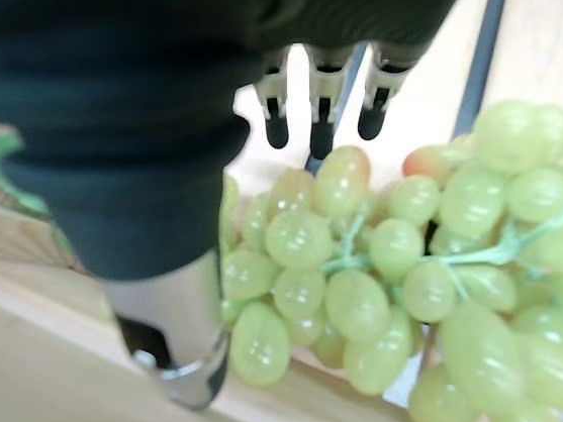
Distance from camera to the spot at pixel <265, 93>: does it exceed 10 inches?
no
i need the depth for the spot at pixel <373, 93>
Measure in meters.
0.130
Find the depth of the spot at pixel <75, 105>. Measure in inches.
1.6
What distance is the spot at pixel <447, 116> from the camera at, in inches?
7.7
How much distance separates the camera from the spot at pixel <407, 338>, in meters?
0.109
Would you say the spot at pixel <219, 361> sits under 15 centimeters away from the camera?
yes
